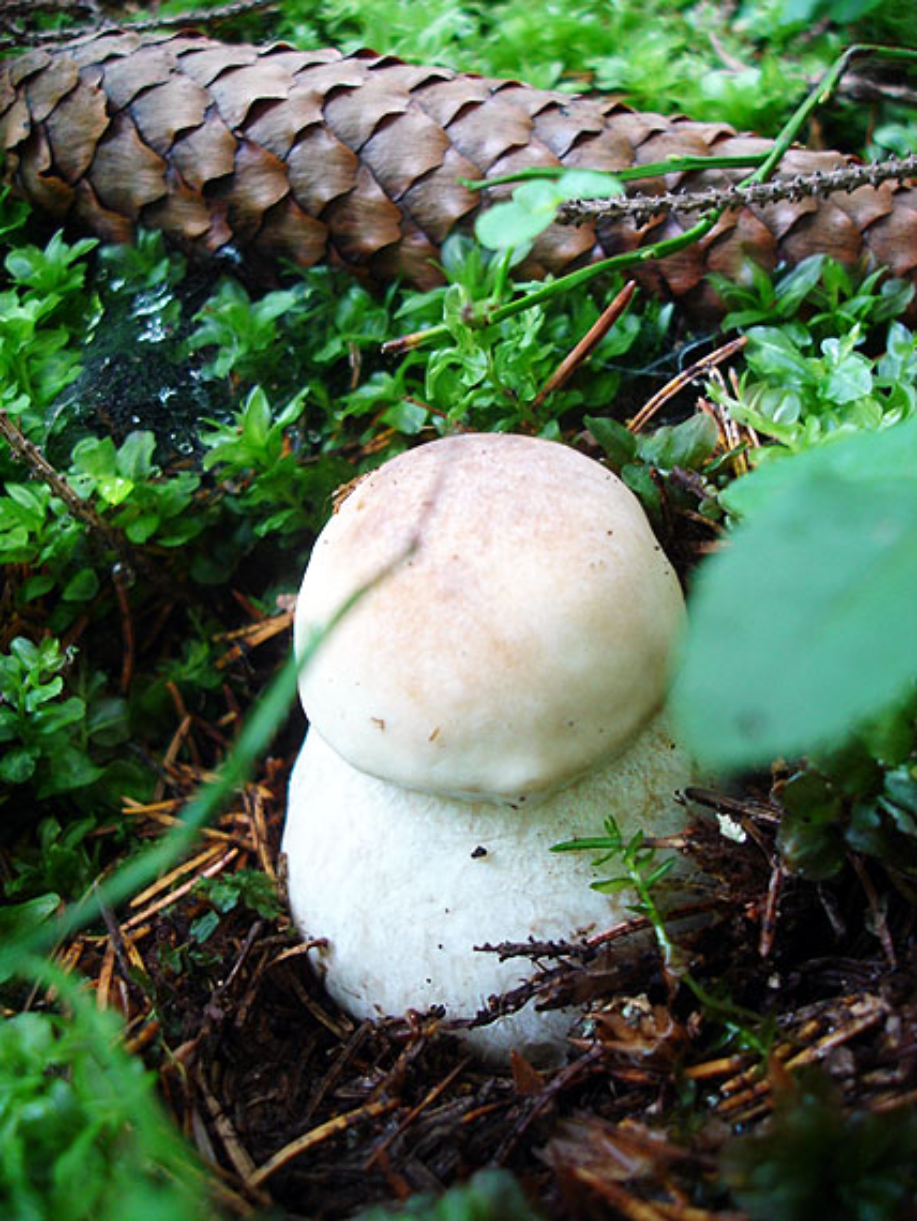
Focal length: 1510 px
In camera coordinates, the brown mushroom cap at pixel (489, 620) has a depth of 6.5in.
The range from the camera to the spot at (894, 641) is 4.6in.
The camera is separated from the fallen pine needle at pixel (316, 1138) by 6.5in.
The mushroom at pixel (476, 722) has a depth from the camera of 6.5in.
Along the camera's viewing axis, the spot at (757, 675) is 4.6in out.
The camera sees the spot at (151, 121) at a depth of 9.5in.
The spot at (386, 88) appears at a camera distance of 9.5in.
